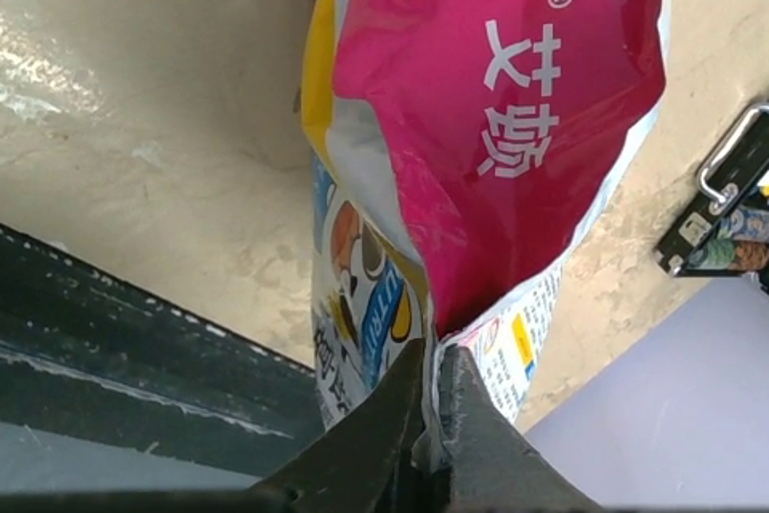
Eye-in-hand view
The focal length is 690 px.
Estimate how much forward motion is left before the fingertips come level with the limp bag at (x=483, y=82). Around 4 centimetres forward.
